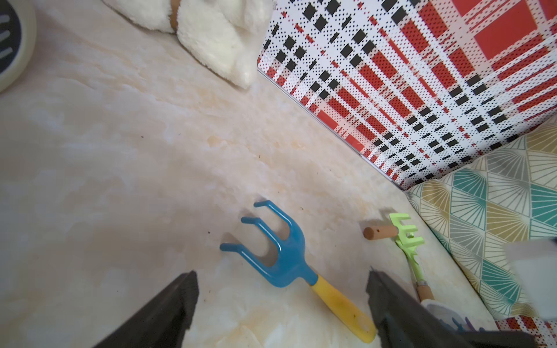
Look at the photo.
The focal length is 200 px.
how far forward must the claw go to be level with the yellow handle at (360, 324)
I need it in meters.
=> 0.068 m
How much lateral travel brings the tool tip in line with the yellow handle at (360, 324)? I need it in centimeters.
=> 9.4 cm to the right
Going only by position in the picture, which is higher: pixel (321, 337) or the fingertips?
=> the fingertips
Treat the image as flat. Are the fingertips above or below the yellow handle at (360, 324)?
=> above
